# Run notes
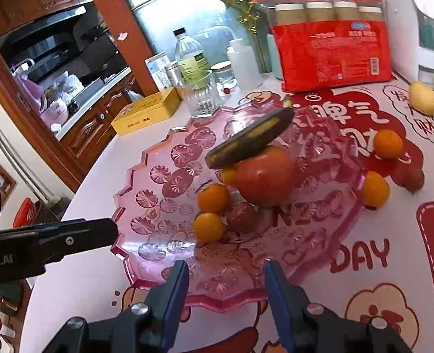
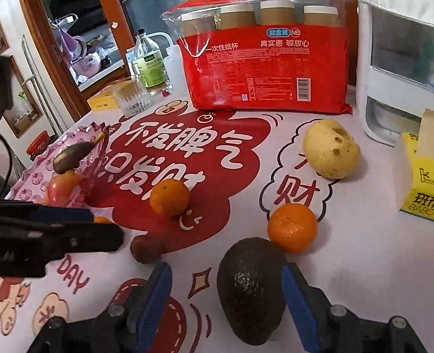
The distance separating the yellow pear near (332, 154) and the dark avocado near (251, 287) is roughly 15.3cm.
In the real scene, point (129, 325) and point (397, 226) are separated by 24.9cm, point to point.
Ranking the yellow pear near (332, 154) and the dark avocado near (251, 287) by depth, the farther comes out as the yellow pear.
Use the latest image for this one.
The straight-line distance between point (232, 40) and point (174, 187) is 24.6cm.
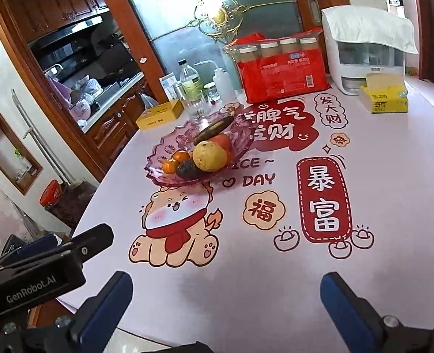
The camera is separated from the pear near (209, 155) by 40.5cm.
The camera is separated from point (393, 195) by 32.5cm.
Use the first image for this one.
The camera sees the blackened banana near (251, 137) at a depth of 22.7cm.
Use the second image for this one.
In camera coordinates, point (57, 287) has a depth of 21.1cm.
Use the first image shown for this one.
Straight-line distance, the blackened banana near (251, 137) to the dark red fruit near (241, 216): 8.2cm.
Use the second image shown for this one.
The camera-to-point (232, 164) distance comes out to 29.5cm.
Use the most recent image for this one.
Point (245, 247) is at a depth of 36.4cm.
